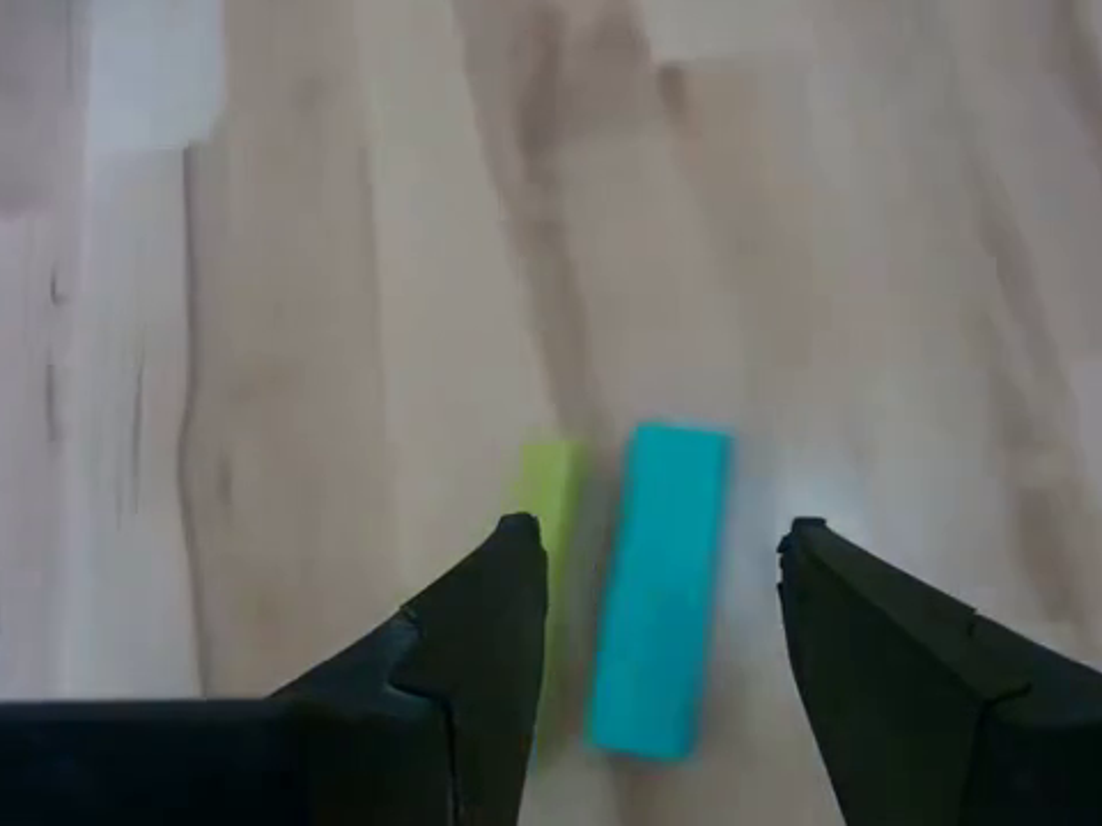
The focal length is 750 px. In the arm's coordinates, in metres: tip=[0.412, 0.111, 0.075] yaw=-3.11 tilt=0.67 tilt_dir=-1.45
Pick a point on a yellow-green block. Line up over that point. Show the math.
Yellow-green block: at (552, 485)
Where the gripper would land: (665, 590)
Error right in the image ≈ -0.025 m
Error up in the image ≈ 0.024 m
Image right, in the arm's axes = (cos(yaw), sin(yaw)) = (cos(-3.11), sin(-3.11)) = (-1.000, -0.032)
Image up, in the arm's axes = (-sin(yaw), cos(yaw)) = (0.032, -1.000)
Move = error right * image right + error up * image up = -0.025 * (-1.000, -0.032) + 0.024 * (0.032, -1.000) = (0.026, -0.023) m
New position = tip + move = (0.412, 0.111) + (0.026, -0.023) = (0.438, 0.088) m
Distance to move = sqrt(0.026^2 + (-0.023)^2) = 0.035 m
Lined up before the move (within 0.02 m)? 0.035 >= 0.02, so no
